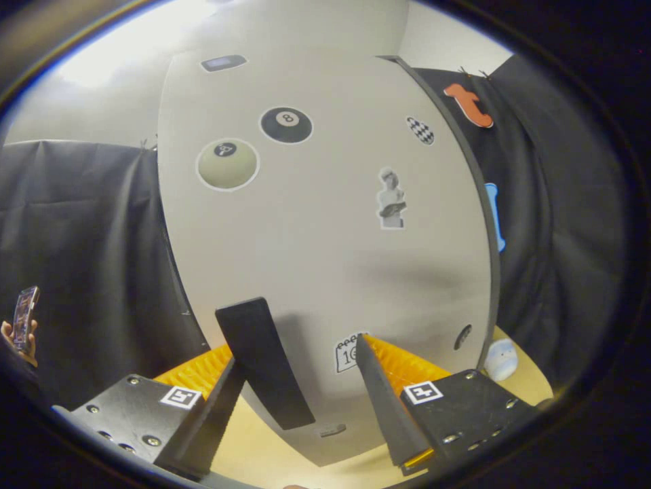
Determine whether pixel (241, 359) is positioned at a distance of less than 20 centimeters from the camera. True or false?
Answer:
True
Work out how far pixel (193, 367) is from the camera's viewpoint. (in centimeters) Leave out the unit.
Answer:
8.4
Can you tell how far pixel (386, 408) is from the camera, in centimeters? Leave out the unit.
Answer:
6.8
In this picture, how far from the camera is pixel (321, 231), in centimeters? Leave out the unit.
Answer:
15.5
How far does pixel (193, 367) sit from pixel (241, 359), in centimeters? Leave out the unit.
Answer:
3.0
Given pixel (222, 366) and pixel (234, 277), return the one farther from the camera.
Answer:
pixel (234, 277)
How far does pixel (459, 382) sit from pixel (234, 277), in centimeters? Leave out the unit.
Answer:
13.9
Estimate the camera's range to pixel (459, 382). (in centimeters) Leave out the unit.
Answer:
6.3
